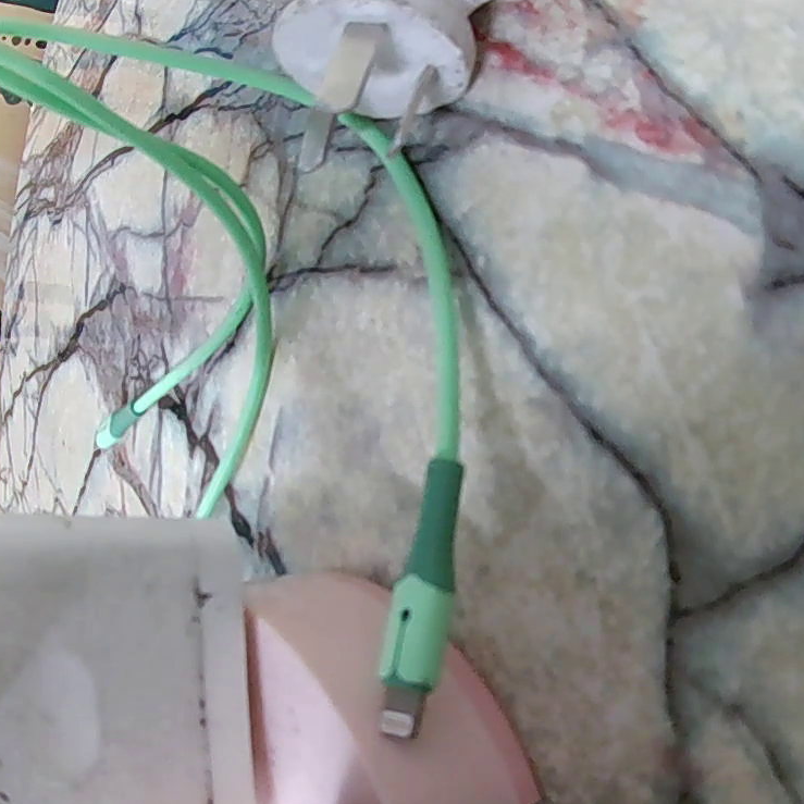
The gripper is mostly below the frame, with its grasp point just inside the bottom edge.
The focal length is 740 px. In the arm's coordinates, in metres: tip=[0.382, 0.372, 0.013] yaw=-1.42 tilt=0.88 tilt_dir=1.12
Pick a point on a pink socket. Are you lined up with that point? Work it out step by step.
Pink socket: pixel (380, 730)
Where the gripper would land if lowered vertically: (460, 786)
Gap right in the image ≈ -0.008 m
Gap up in the image ≈ 0.009 m
Image right, in the arm's axes = (cos(yaw), sin(yaw)) = (cos(-1.42), sin(-1.42)) = (0.150, -0.989)
Image up, in the arm's axes = (-sin(yaw), cos(yaw)) = (0.989, 0.150)
Move = gap right * image right + gap up * image up = -0.008 * (0.150, -0.989) + 0.009 * (0.989, 0.150) = (0.008, 0.009) m
Target = tip + move = (0.382, 0.372) + (0.008, 0.009) = (0.390, 0.381) m
Length of the move = sqrt(0.008^2 + 0.009^2) = 0.012 m
Lined up (within 0.02 m)? 0.012 < 0.02, so yes
